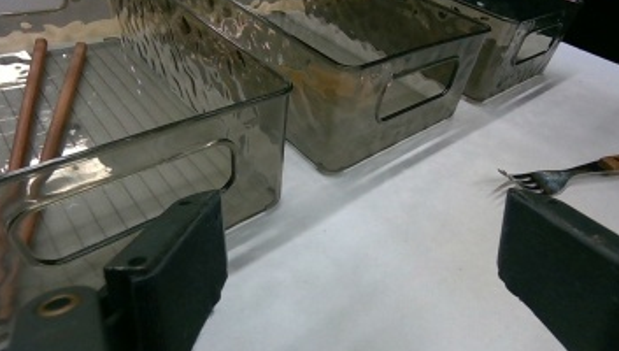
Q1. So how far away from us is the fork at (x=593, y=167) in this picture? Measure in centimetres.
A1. 27.3 centimetres.

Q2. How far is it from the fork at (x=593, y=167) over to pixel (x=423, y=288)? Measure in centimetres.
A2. 18.7 centimetres.

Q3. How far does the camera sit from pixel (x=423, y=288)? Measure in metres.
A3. 0.192 metres.

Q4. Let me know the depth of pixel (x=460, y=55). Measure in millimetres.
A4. 265 millimetres.

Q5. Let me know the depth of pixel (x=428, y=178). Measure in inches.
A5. 10.2 inches.

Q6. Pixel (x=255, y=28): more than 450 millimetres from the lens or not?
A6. No.

